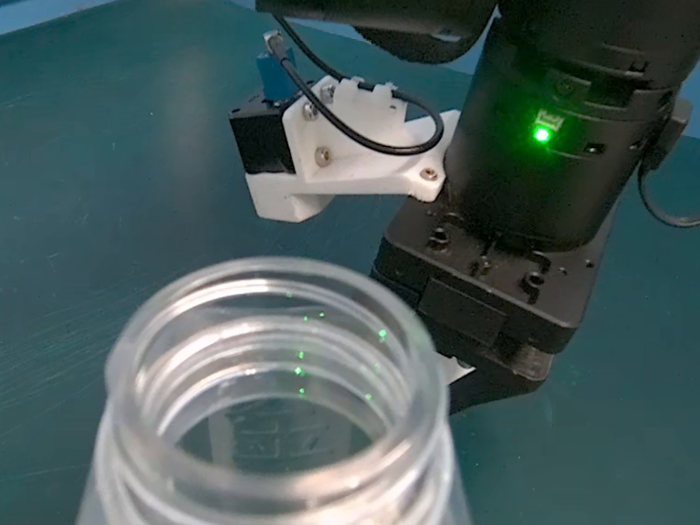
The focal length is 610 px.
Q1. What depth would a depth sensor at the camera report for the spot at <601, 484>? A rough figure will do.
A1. Roughly 26 centimeters from the viewpoint.

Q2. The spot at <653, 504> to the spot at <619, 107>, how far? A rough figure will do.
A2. It's about 16 centimeters.

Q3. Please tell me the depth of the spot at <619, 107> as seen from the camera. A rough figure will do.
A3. 17 centimeters from the camera.

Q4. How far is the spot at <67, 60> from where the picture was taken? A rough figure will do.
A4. Roughly 50 centimeters from the viewpoint.

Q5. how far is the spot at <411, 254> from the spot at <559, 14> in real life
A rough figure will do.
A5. Close to 8 centimeters.

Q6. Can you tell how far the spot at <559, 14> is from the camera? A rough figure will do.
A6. It's roughly 16 centimeters from the lens.

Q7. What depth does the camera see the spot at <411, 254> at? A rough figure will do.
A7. About 20 centimeters from the camera.

